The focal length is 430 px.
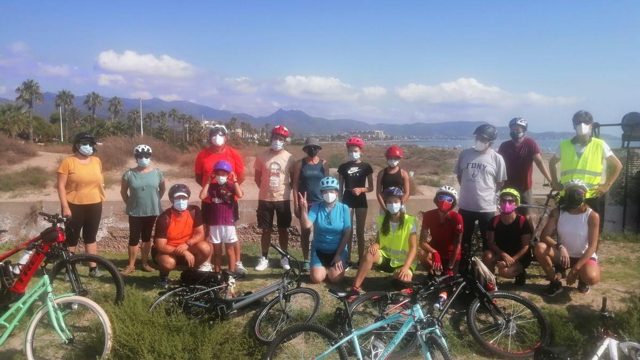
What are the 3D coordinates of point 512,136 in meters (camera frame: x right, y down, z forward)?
(2.59, -0.58, 5.71)

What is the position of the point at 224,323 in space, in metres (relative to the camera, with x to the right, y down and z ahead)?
(-0.91, 1.37, 4.06)

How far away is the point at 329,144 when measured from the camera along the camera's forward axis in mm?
52781

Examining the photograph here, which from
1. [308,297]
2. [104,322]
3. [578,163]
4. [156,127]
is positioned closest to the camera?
[104,322]

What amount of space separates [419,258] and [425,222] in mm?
456

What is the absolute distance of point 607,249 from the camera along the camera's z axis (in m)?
7.11

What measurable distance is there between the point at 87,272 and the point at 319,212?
3.17m

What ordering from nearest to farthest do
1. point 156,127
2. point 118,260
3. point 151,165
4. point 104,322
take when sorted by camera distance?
point 104,322
point 118,260
point 151,165
point 156,127

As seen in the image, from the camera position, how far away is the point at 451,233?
5.18m

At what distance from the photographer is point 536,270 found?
19.8 feet

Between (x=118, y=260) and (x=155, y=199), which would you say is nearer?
(x=155, y=199)

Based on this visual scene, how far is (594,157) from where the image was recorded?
5.26 m

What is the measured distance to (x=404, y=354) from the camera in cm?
380

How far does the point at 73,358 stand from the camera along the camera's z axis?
3.77 m

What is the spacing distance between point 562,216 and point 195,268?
444 centimetres

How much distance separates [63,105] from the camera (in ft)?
213

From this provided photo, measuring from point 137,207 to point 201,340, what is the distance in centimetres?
247

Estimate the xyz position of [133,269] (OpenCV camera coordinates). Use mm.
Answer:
(-2623, 1261, 5984)

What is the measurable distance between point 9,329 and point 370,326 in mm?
3088

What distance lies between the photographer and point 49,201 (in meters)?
7.70

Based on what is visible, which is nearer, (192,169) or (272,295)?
(272,295)

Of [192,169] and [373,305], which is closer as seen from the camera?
[373,305]

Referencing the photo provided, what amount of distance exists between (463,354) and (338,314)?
4.66 ft
